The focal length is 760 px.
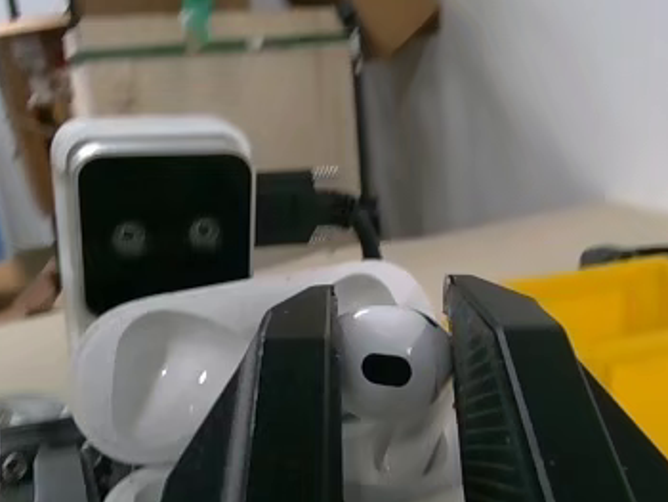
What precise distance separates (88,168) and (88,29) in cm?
89.1

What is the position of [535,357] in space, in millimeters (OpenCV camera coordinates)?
(19, 10, 72)

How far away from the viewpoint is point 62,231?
18.1 centimetres

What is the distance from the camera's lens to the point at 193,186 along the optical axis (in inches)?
7.24

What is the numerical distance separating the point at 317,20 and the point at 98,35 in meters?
0.309

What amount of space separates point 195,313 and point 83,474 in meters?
0.032

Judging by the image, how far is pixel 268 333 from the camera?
77 mm

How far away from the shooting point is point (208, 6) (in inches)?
40.25

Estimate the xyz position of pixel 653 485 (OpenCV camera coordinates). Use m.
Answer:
(0.027, 0.020, 0.062)

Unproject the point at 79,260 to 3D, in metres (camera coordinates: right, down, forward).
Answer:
(-0.061, 0.002, 0.180)

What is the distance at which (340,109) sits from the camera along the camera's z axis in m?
1.144

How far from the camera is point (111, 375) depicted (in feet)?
0.356

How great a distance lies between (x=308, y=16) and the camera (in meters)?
1.090

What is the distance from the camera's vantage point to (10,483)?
5.11 inches

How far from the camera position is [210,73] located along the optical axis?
1050mm

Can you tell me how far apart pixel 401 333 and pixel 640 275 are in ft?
1.461

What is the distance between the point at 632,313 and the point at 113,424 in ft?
1.468
